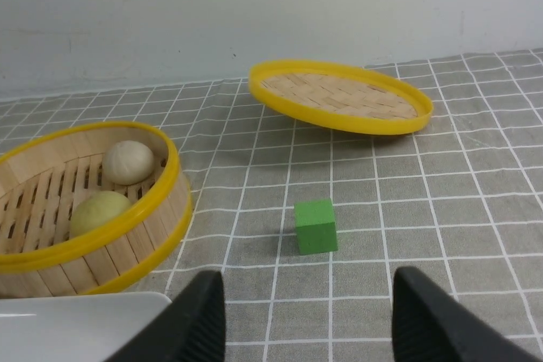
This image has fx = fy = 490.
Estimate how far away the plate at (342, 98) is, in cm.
57.2
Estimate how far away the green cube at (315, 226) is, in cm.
44.2
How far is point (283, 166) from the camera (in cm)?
55.1
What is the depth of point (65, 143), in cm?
56.4
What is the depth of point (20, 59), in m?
0.803
